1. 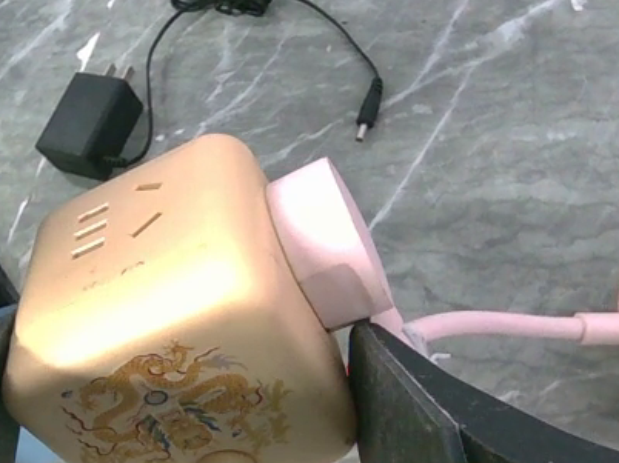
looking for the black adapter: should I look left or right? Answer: left
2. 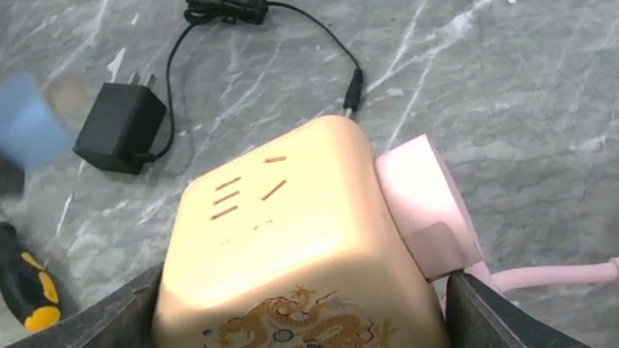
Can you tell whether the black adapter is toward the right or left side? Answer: left
